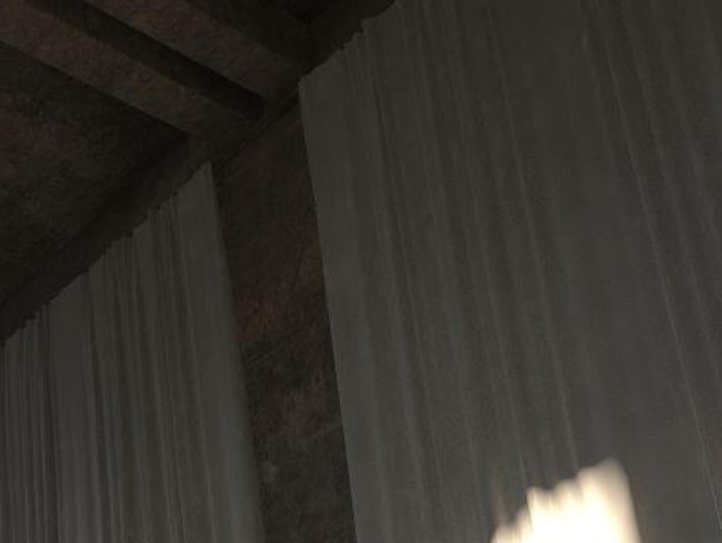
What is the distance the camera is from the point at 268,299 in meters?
11.2

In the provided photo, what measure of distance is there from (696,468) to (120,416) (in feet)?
18.6

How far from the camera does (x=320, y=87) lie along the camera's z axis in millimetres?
11270

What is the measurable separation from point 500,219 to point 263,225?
2708 mm

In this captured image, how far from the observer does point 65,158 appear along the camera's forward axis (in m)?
12.8

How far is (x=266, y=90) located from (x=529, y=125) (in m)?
2.94

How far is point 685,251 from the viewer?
8.21m

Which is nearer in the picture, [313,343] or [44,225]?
[313,343]

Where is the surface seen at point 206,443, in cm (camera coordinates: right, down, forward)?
(-120, 132, 1082)

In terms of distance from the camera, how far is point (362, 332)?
9.96 meters

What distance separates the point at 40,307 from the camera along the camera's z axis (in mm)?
13851

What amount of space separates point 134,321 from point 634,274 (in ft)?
16.9

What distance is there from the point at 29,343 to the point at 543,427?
6.53m

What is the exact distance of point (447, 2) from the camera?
412 inches

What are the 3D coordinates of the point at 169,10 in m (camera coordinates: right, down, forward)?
(-1.45, -1.91, 10.87)

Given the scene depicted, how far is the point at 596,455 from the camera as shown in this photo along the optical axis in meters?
8.15

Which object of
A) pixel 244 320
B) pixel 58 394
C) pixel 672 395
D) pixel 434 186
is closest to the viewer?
pixel 672 395

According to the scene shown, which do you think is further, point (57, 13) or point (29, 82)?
point (29, 82)

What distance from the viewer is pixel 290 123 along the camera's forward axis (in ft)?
38.4

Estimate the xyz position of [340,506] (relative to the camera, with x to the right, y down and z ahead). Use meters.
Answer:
(-0.13, 1.64, 9.76)

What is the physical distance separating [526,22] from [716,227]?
237 centimetres

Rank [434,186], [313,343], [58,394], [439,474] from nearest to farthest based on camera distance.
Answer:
[439,474] → [434,186] → [313,343] → [58,394]

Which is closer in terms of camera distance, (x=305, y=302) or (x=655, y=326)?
(x=655, y=326)
